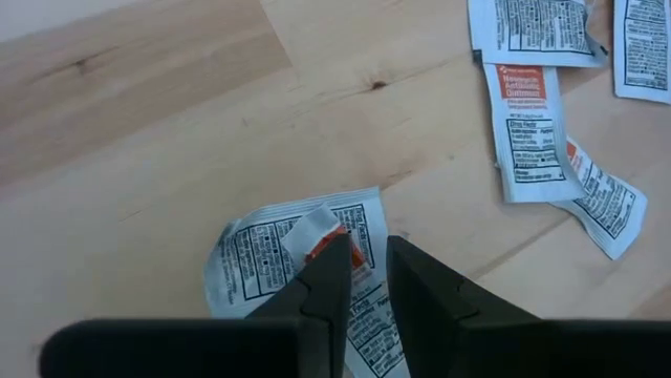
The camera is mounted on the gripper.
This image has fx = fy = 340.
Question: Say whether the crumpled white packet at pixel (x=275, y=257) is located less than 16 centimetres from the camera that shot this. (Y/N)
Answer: Y

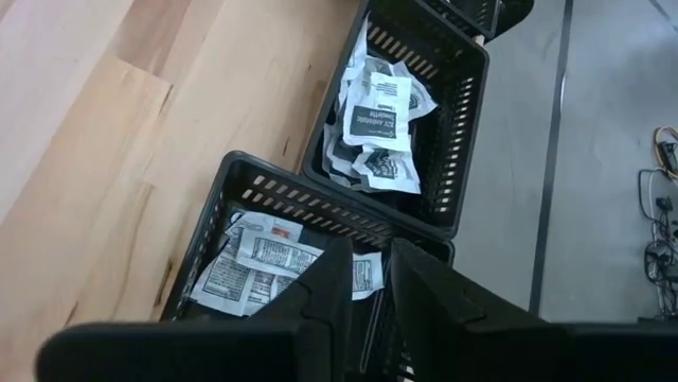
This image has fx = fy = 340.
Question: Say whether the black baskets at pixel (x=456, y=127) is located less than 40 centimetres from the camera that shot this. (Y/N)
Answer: Y

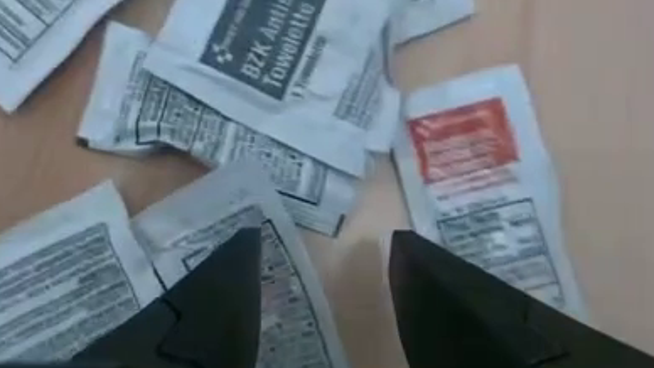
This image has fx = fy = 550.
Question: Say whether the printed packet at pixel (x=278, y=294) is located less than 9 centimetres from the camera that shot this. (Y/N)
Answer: N

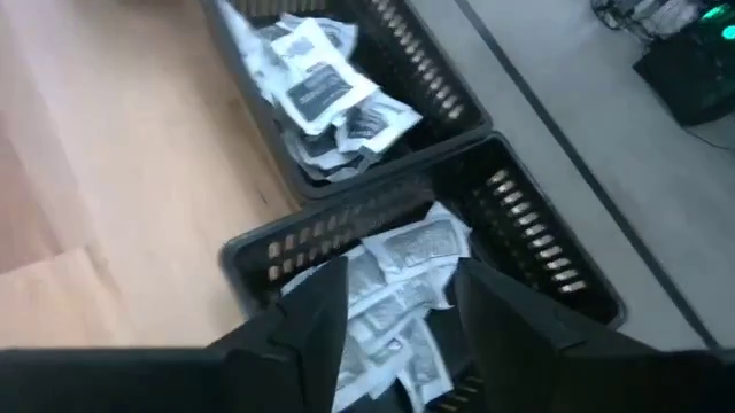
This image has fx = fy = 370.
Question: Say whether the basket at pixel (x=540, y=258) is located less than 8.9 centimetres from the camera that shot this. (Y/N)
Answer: N

